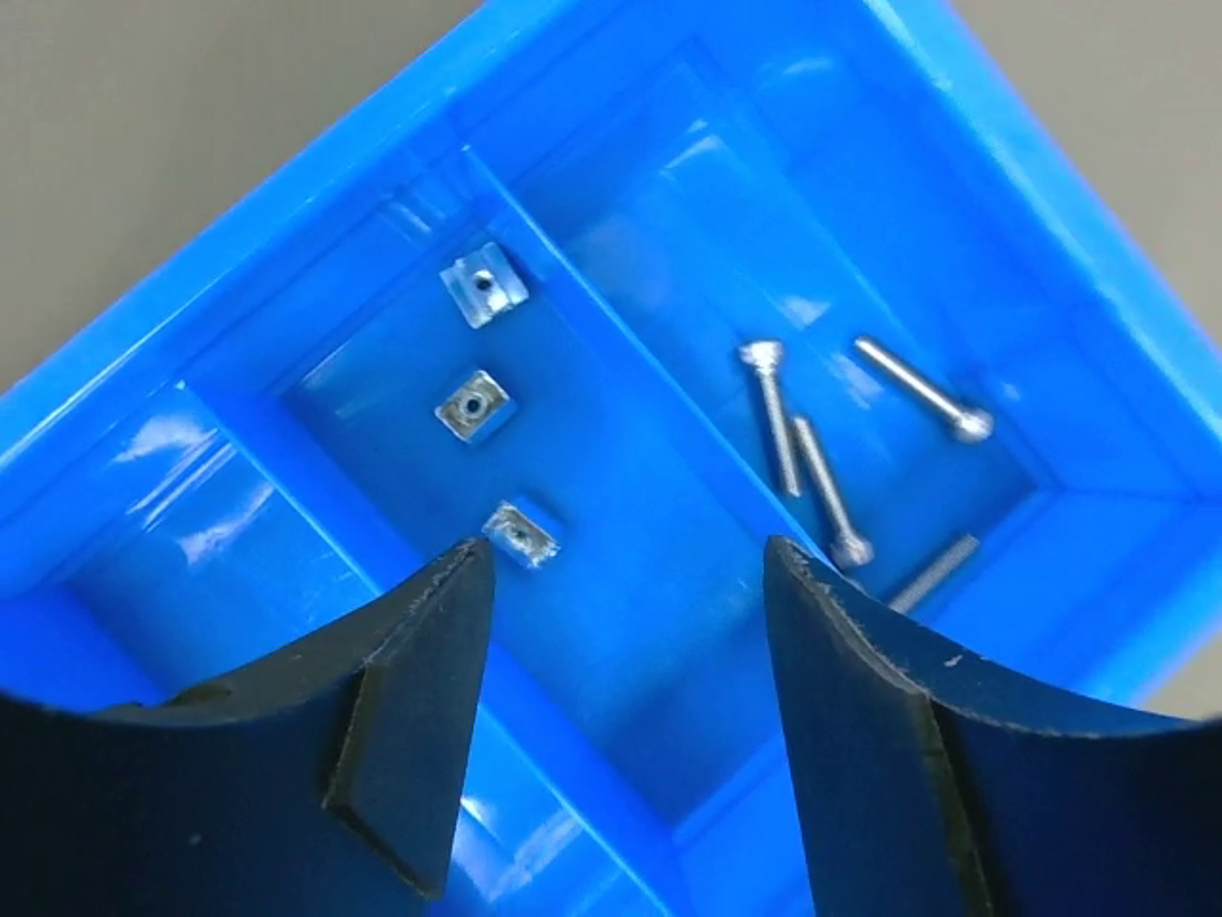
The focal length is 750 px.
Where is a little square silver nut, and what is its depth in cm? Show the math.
Pixel: (472, 411)
Edges: (452, 432), (500, 384)
Apparent size = √((500 - 452)² + (432 - 384)²) = 68 px
Physical size ≈ 2.0 cm
Distance = focal length × physical size / apparent size = 750 × 2.0 / 68 = 22.1 cm
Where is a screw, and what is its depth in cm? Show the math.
Pixel: (974, 421)
Edges: (865, 357), (987, 434)
Apparent size = √((987 - 865)² + (434 - 357)²) = 144 px
Physical size ≈ 4.4 cm
Distance = focal length × physical size / apparent size = 750 × 4.4 / 144 = 22.9 cm
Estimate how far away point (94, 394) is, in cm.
14.0
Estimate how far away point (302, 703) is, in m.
0.068
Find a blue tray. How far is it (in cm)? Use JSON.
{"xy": [697, 176], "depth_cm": 23.2}
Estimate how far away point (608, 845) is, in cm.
17.3
